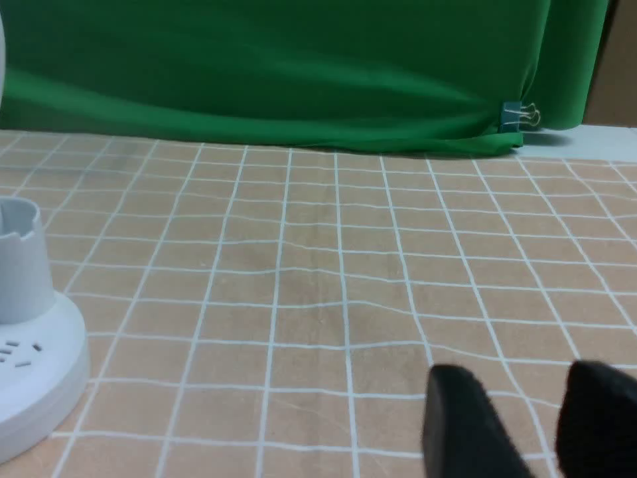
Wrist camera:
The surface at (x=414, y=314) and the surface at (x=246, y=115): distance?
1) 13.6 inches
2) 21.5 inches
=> 1
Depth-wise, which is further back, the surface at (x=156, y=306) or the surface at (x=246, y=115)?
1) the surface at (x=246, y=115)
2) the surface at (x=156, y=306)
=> 1
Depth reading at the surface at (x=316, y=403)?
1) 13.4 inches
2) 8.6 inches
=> 1
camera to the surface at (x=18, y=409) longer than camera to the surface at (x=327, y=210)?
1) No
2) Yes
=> 1
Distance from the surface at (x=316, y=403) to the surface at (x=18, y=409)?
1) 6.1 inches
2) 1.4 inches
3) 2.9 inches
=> 1
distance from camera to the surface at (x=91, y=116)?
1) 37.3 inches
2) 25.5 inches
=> 2
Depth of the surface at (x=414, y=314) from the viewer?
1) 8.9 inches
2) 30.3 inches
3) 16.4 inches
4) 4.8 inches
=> 3
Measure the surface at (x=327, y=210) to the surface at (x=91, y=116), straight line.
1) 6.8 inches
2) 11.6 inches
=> 2
